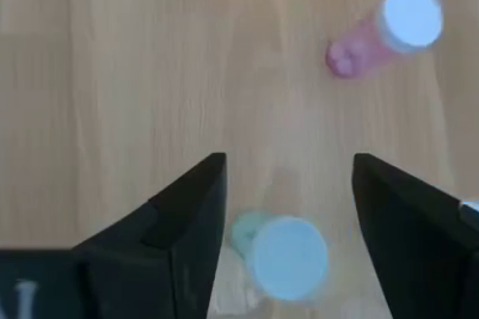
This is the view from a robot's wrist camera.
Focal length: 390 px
> After rotating the image 180 degrees, is the pink bottle at 385,34 on the right or left of the pale green bottle at 277,255?
Options: right | left
left
> To look directly at the pink bottle at 385,34, should a person facing the camera head-on turn right or left?
Options: left | right
left
